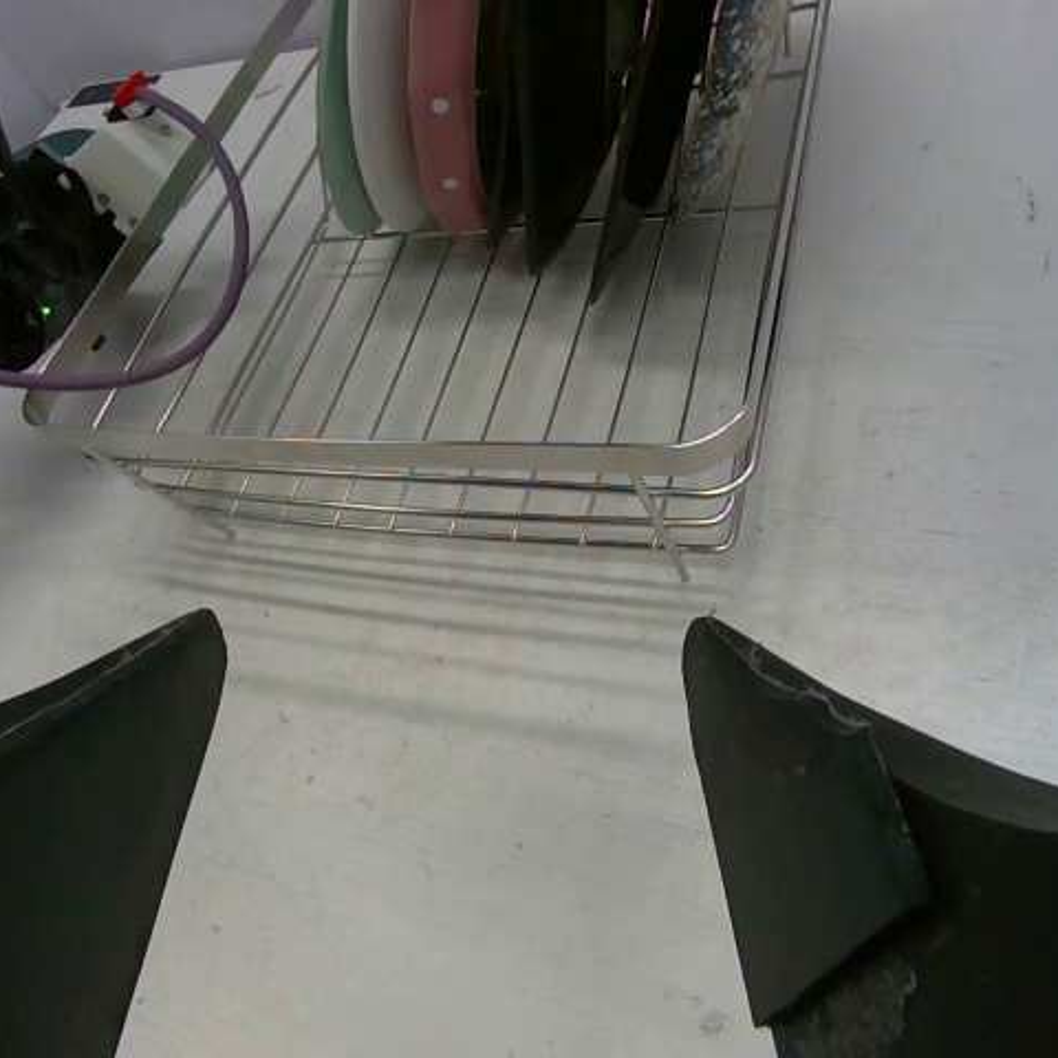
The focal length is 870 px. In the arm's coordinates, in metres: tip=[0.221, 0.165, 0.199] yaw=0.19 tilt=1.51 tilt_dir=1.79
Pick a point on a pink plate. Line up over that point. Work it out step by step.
Pink plate: at (435, 60)
Where the gripper would land: (652, 891)
Gap right in the picture ≈ -0.032 m
Gap up in the picture ≈ 0.298 m
Picture right, in the arm's axes = (cos(yaw), sin(yaw)) = (cos(0.19), sin(0.19)) = (0.982, 0.189)
Picture up, in the arm's axes = (-sin(yaw), cos(yaw)) = (-0.189, 0.982)
Move = gap right × picture right + gap up × picture up = -0.032 × (0.982, 0.189) + 0.298 × (-0.189, 0.982) = (-0.088, 0.287) m
Goal = tip + move = (0.221, 0.165) + (-0.088, 0.287) = (0.133, 0.452) m
Length of the move = √((-0.088)² + 0.287²) = 0.300 m
Already lined up (within 0.02 m)? 0.300 ≥ 0.02, so no
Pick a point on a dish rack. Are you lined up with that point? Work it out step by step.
Dish rack: at (402, 384)
Where the gripper would land: (652, 891)
Gap right in the picture ≈ -0.105 m
Gap up in the picture ≈ 0.264 m
Picture right, in the arm's axes = (cos(yaw), sin(yaw)) = (cos(0.19), sin(0.19)) = (0.982, 0.189)
Picture up, in the arm's axes = (-sin(yaw), cos(yaw)) = (-0.189, 0.982)
Move = gap right × picture right + gap up × picture up = -0.105 × (0.982, 0.189) + 0.264 × (-0.189, 0.982) = (-0.153, 0.239) m
Goal = tip + move = (0.221, 0.165) + (-0.153, 0.239) = (0.068, 0.404) m
Length of the move = √((-0.153)² + 0.239²) = 0.284 m
Lined up (within 0.02 m)? 0.284 ≥ 0.02, so no
